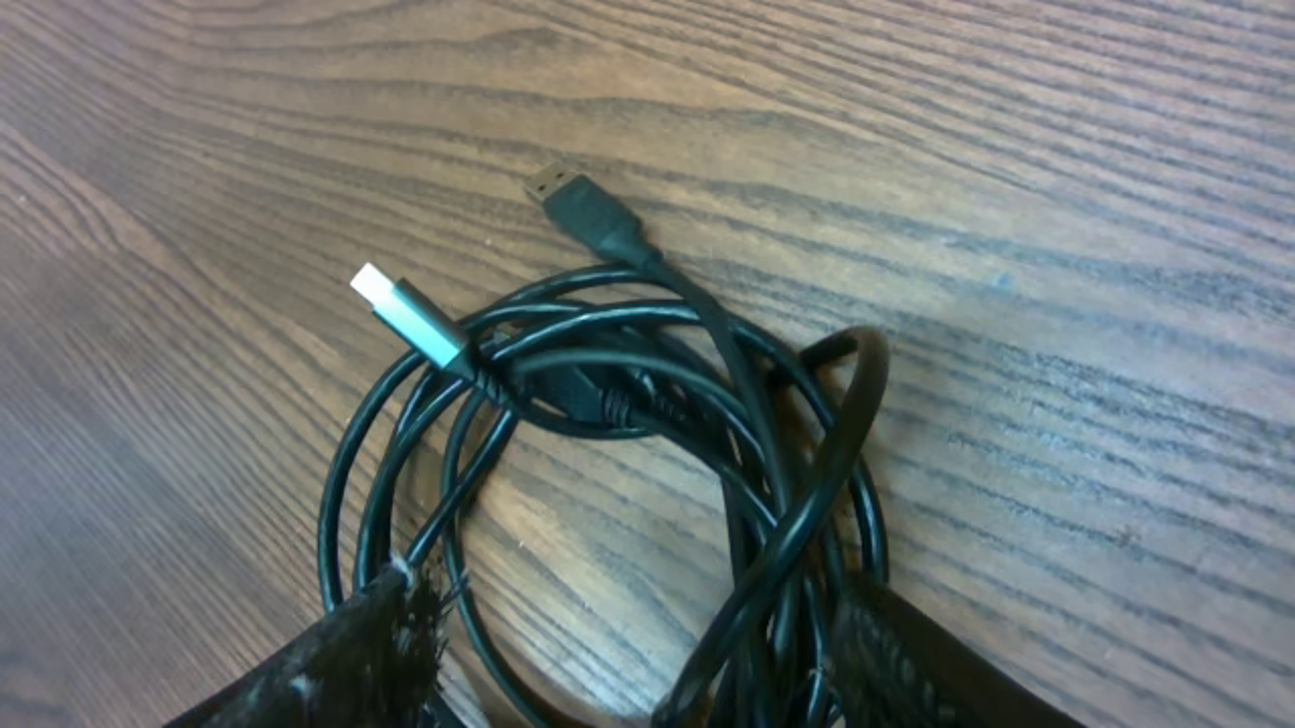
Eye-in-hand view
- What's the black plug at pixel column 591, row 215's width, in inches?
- 0.6 inches
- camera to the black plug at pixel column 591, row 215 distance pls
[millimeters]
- 177 millimeters
